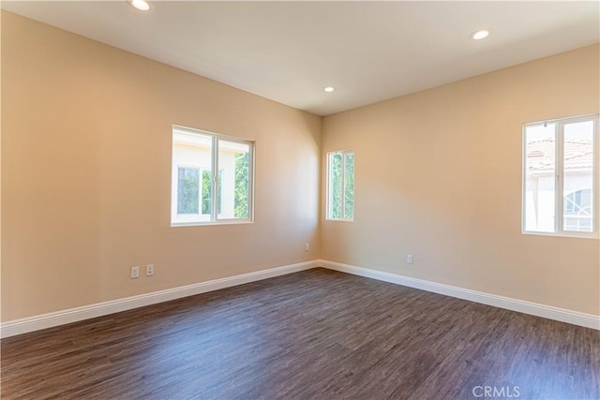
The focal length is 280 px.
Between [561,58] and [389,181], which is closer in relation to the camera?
[561,58]

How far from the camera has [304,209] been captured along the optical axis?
204 inches

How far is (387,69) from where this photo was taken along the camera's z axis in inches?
137

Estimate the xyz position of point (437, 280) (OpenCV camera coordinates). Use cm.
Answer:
(193, 114, 393)

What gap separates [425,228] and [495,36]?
2418 mm

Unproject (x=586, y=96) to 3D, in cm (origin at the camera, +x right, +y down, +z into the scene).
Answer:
(296, -108, 288)

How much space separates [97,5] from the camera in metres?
2.38

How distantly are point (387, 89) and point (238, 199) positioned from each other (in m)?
2.77

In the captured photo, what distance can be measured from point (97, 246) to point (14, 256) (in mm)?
609

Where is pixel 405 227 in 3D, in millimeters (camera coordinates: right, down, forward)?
(1617, 417, 4281)

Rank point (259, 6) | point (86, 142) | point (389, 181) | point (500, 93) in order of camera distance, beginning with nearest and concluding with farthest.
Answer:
point (259, 6)
point (86, 142)
point (500, 93)
point (389, 181)

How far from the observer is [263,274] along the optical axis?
449cm

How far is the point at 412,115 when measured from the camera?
4.23 meters

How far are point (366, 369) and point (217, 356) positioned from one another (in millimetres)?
1162

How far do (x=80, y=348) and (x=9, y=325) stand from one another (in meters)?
0.79

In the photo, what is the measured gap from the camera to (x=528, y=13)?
2.41 m

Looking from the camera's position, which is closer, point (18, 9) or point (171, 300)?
point (18, 9)

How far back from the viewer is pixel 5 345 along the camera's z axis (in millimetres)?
2326

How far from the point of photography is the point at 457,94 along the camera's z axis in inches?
148

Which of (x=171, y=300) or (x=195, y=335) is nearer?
(x=195, y=335)

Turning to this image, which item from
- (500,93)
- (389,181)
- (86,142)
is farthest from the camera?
(389,181)

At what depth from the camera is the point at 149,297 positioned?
330cm

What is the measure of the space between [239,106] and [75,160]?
7.14 feet
